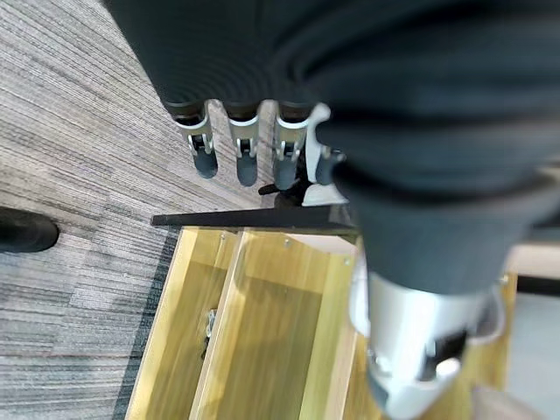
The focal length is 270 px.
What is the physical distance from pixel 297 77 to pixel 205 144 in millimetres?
103

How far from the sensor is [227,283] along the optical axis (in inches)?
14.16

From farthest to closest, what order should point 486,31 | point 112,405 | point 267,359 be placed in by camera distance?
point 112,405 → point 267,359 → point 486,31

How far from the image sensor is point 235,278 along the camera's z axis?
36.0 cm

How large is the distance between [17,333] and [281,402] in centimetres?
43.0

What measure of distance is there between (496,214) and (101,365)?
642 mm

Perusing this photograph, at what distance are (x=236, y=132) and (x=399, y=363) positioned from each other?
0.134 m

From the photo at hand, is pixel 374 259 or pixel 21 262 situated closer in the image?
pixel 374 259

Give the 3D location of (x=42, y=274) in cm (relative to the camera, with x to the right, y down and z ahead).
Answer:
(-40.2, 7.8, 44.9)

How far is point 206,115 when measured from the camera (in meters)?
0.125

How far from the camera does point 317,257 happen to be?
453mm

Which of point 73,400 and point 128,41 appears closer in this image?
point 128,41

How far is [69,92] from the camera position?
0.471 m

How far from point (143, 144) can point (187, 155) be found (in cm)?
8.8

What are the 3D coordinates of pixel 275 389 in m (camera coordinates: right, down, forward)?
(-0.016, 0.246, 0.412)

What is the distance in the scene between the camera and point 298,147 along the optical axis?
0.145m

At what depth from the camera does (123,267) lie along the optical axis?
52.1 centimetres

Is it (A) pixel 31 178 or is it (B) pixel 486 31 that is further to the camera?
(A) pixel 31 178

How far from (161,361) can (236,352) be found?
0.647 ft

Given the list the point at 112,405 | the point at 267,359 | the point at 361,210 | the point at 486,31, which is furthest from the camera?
the point at 112,405

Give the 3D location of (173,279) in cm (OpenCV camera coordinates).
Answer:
(-20.1, 9.4, 48.8)

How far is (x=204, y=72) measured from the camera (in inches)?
2.77

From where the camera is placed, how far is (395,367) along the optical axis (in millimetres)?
63
